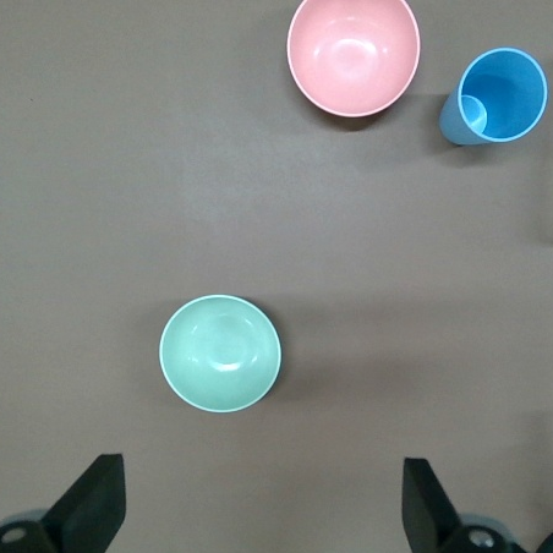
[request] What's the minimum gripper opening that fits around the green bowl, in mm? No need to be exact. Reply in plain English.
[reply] I'd estimate 135 mm.
